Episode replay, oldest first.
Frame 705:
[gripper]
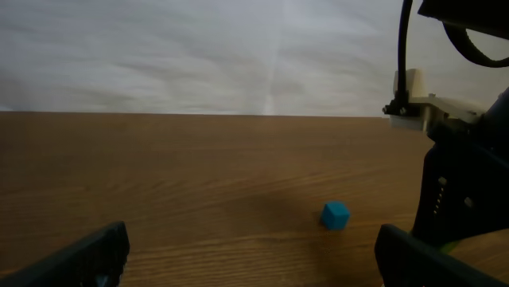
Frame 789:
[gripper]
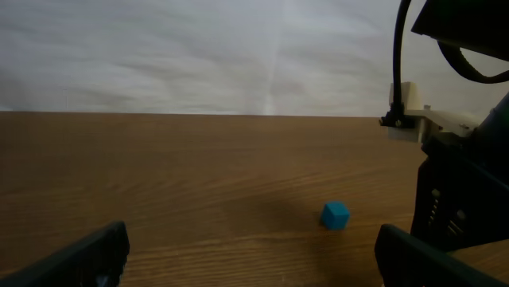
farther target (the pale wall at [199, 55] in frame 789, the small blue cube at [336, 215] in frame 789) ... the pale wall
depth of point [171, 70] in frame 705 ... 57 cm
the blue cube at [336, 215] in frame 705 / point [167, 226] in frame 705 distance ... 22 cm
